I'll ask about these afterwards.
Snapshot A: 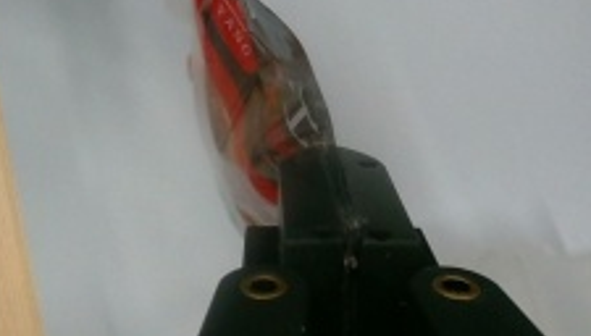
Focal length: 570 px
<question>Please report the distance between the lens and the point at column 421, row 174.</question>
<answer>41.5 cm</answer>
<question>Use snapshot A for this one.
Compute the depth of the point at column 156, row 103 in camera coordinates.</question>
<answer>39.6 cm</answer>
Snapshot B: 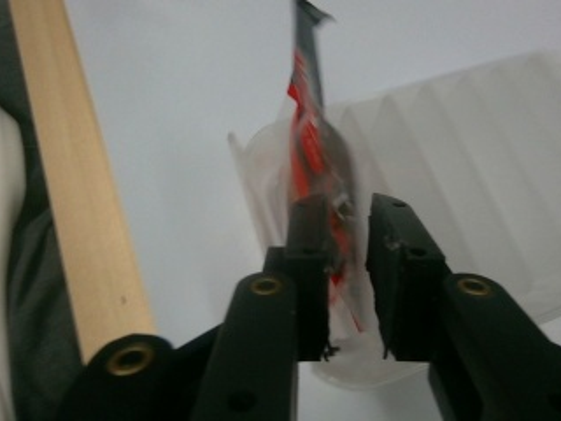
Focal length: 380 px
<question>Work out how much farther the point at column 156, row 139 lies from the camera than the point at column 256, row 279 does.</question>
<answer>20.9 cm</answer>
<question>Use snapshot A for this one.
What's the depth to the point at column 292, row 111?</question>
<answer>13.4 cm</answer>
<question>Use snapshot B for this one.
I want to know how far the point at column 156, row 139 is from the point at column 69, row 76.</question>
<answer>11.3 cm</answer>
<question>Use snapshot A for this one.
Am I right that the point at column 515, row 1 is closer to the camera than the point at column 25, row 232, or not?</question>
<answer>no</answer>
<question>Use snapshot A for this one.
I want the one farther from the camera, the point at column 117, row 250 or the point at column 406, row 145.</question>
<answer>the point at column 406, row 145</answer>
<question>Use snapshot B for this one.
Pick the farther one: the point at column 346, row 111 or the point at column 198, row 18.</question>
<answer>the point at column 198, row 18</answer>
